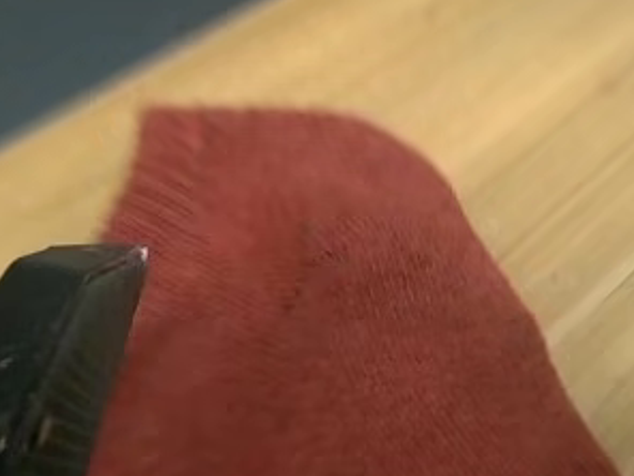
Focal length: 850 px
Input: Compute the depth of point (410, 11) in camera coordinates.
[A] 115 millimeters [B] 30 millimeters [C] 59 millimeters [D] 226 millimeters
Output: D
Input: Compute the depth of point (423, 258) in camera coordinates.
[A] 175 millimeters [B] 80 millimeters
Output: A
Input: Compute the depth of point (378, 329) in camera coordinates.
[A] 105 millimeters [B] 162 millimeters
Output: B
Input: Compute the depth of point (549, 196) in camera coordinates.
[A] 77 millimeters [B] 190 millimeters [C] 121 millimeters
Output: B
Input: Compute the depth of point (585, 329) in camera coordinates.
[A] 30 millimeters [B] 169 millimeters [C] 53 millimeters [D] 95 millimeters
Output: B
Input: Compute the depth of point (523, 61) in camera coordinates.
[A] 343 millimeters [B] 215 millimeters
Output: B
